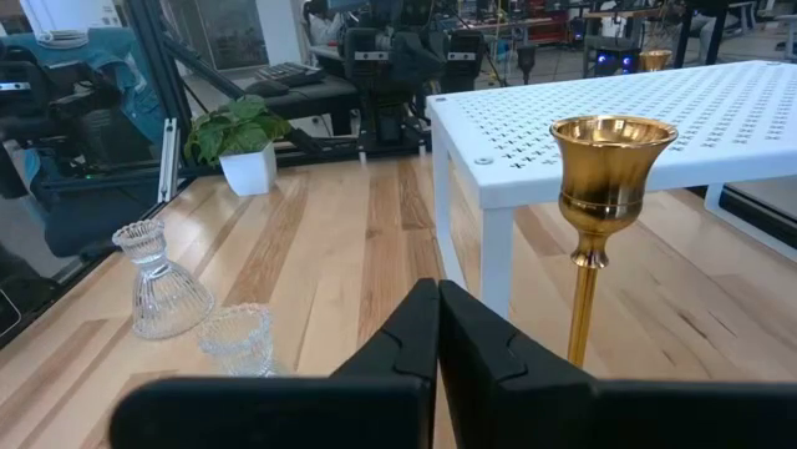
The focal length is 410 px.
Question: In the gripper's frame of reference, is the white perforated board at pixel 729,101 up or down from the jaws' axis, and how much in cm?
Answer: up by 4.0 cm

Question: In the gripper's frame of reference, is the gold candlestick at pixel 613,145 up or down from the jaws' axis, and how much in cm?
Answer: up by 3.8 cm

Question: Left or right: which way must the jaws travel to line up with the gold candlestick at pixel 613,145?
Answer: right

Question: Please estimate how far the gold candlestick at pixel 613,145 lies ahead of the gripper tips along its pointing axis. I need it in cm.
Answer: 1.7 cm

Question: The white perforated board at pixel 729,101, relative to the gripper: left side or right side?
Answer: right

